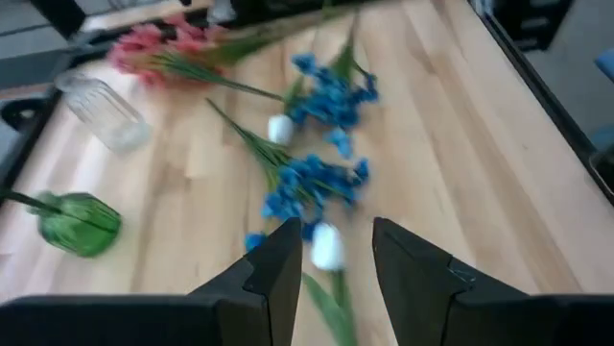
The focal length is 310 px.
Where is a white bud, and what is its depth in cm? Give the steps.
Position in the image: (327, 255)
Opposite edges: (327, 224), (327, 270)
Apparent size = 270 - 224 = 46 px
Physical size ~ 4.3 cm
Depth = focal length * physical size / apparent size = 310 * 4.3 / 46 = 29.0 cm
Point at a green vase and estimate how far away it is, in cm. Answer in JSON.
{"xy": [80, 230], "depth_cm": 33.5}
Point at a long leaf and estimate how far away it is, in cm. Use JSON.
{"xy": [333, 315], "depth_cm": 27.1}
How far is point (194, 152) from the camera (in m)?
0.43
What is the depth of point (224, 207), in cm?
36.9
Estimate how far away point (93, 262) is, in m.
0.36
